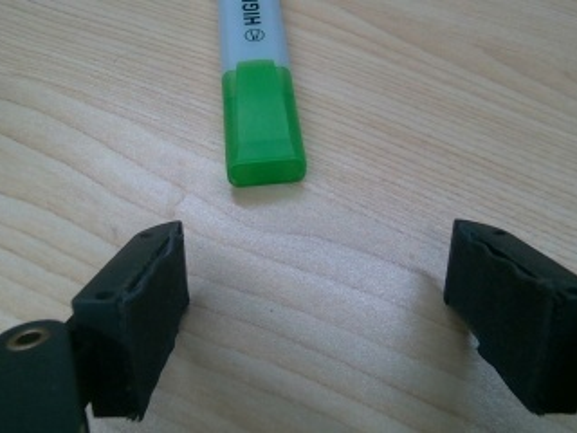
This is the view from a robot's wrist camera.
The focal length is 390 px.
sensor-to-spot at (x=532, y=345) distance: 6.6 centimeters
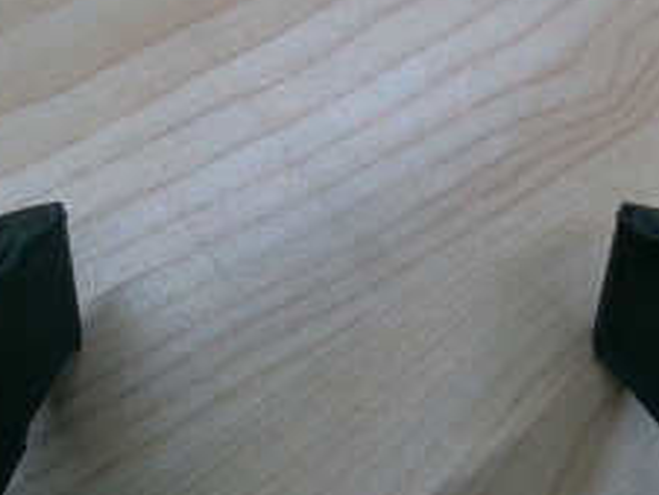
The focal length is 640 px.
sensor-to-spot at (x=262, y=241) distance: 10.9 centimeters
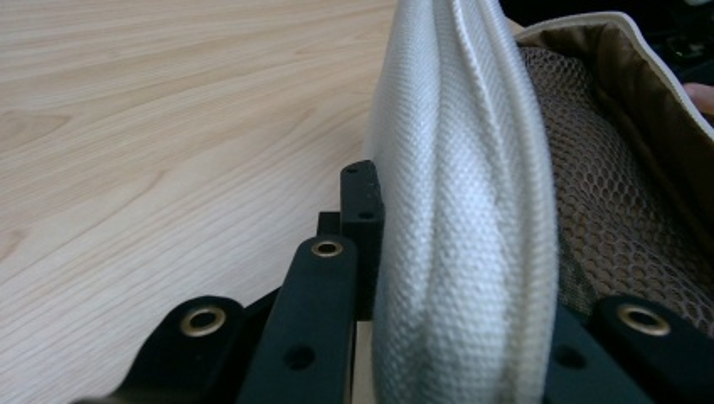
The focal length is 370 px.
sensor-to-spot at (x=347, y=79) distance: 30.7 centimeters
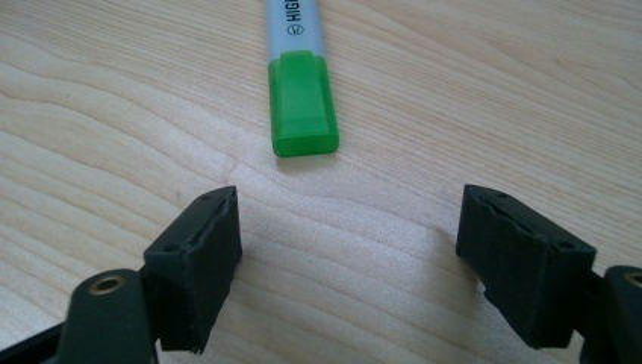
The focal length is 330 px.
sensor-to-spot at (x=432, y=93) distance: 14.3 centimeters
